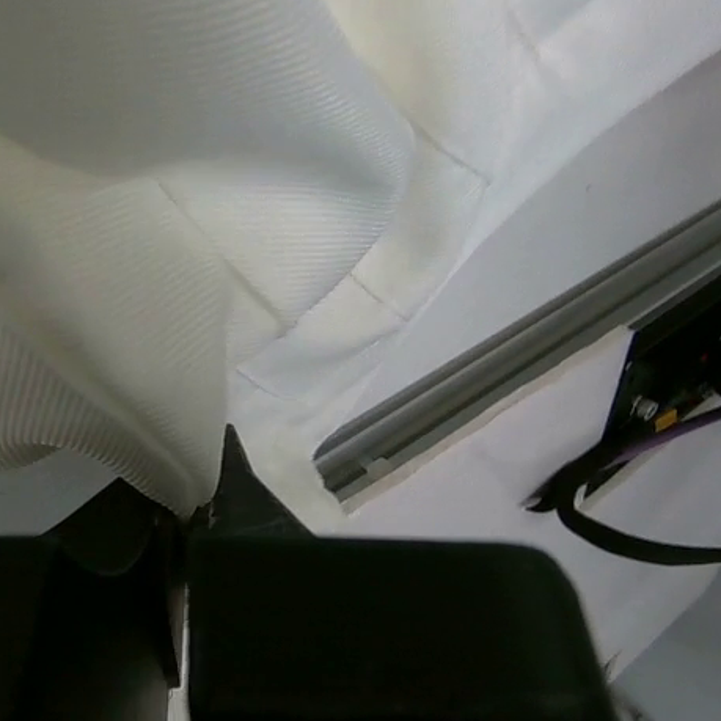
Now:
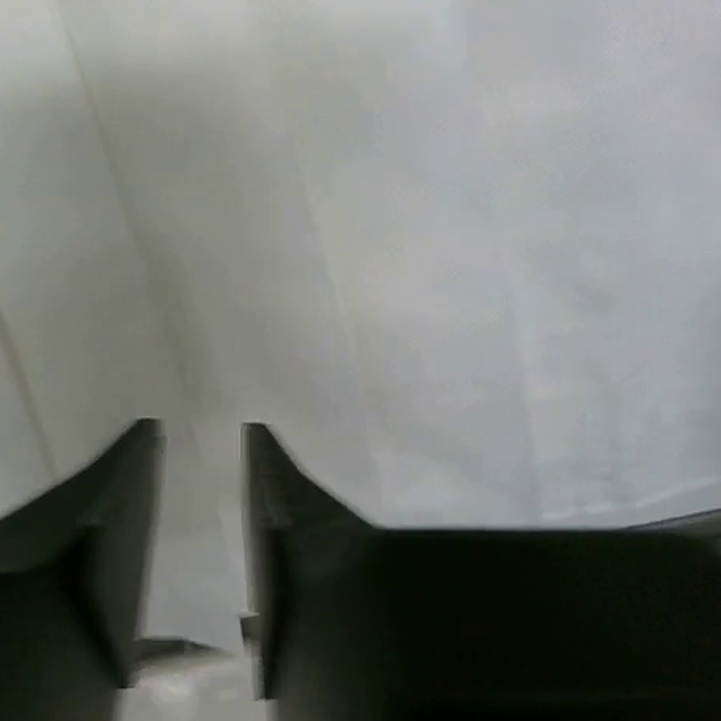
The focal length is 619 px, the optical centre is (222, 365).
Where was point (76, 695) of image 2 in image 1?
on the gripper
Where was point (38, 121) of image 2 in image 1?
out of view
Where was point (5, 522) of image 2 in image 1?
on the gripper
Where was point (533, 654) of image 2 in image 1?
on the gripper
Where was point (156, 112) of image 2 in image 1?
out of view
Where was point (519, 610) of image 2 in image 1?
on the gripper
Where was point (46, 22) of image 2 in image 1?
out of view
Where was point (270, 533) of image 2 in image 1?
on the gripper
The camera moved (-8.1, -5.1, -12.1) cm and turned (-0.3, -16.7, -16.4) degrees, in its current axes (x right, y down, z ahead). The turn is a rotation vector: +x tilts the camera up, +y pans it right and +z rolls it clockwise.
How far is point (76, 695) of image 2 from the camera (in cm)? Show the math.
Same point in image 1: it moves with the camera, so can't triangulate
Depth ~ 7.4 cm
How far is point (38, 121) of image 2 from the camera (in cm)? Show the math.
Same point in image 1: out of view, so can't triangulate
Depth ~ 15.6 cm
